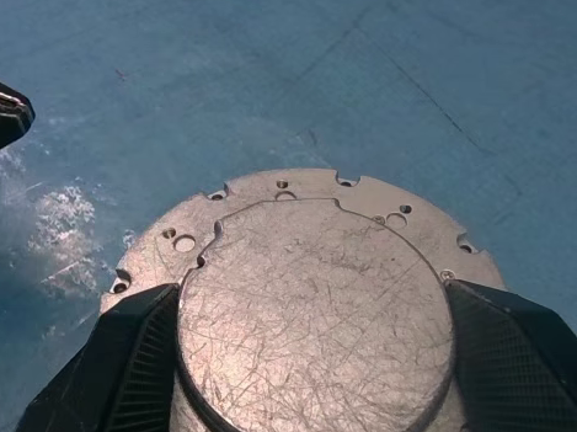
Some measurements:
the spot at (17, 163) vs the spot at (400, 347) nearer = spot at (400, 347)
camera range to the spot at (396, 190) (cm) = 12.5
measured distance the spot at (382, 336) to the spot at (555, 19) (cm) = 21.0
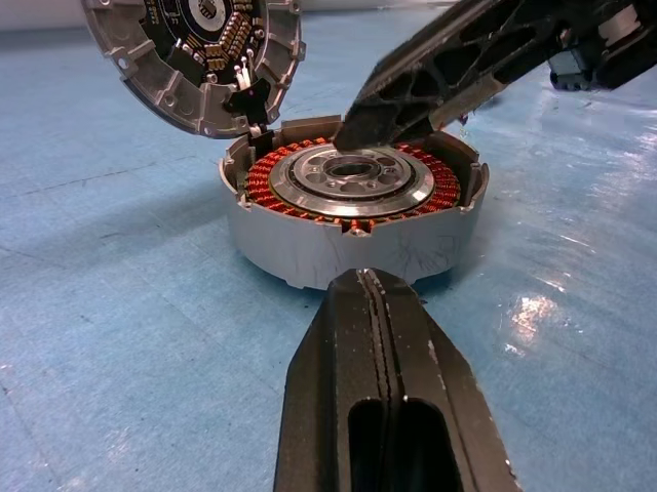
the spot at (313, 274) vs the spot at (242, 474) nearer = spot at (242, 474)
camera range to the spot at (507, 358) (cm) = 11.8
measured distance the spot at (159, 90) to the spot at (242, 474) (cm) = 11.7
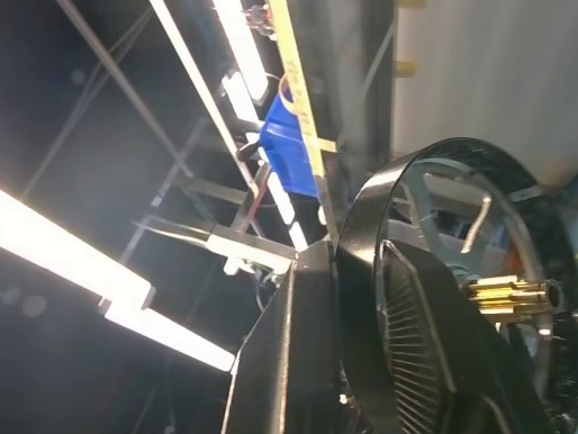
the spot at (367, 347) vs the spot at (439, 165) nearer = spot at (367, 347)
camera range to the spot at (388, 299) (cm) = 9.0
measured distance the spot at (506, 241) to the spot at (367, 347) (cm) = 10.4
